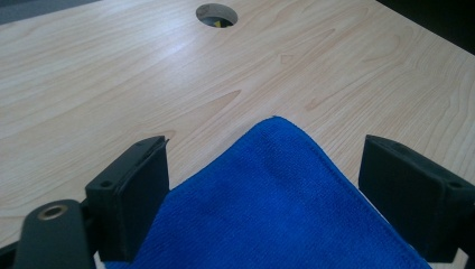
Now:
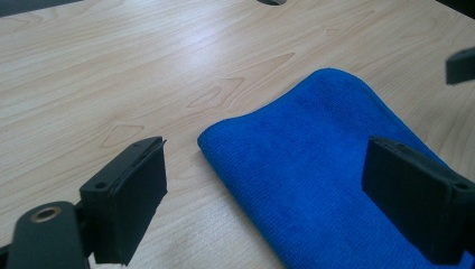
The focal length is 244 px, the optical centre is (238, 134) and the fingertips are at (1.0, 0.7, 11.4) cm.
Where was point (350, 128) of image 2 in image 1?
[297, 196]
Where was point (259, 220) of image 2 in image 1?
out of view
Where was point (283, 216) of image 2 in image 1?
out of view
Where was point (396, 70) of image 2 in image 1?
[356, 104]
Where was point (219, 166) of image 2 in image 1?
out of view
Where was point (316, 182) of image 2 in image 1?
out of view
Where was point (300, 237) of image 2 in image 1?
out of view
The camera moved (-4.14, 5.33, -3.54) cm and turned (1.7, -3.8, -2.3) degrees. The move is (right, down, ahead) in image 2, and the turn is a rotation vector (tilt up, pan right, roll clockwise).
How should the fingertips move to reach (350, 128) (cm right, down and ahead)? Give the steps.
Same point in image 1: (297, 196)
Lens distortion: small
Corrected for the turn = (297, 196) rotated by (-1.7, 3.8, 2.3) degrees = (312, 208)
Disparity in y = 208 - 128 = 80 px
Pixels from centre = 208 - 134 = 74 px
Depth = (focal length · move down - pixels from centre · move ahead) / disparity = (244 · 5.33 - 74 · (-3.54)) / 80 = (1300.52 - (-261.96)) / 80 = 1562.48 / 80 = 19.5 cm
Right of the camera = (x - centre x) · depth / focal length = (350 - 238) · 19.5 / 244 = 9.0 cm
Down from the camera = (y - centre y) · depth / focal length = (128 - 134) · 19.5 / 244 = -0.5 cm
From the fingertips = (right, down, depth) - fingertips = (9.0, -0.5, 19.5) - (1.0, 0.7, 11.4) = (8.0, -1.2, 8.1) cm
Between the fingers? no
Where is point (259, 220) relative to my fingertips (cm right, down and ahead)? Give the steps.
Same point in image 1: out of view, so can't triangulate
Estimated depth ≈ 14.6 cm
Right of the camera = (x - centre x) · depth / focal length = (259 - 238) · 14.6 / 244 = 1.3 cm
Down from the camera = (y - centre y) · depth / focal length = (220 - 134) · 14.6 / 244 = 5.1 cm
From the fingertips = (right, down, depth) - fingertips = (1.3, 5.1, 14.6) - (1.0, 0.7, 11.4) = (0.3, 4.4, 3.2) cm
Between the fingers? no
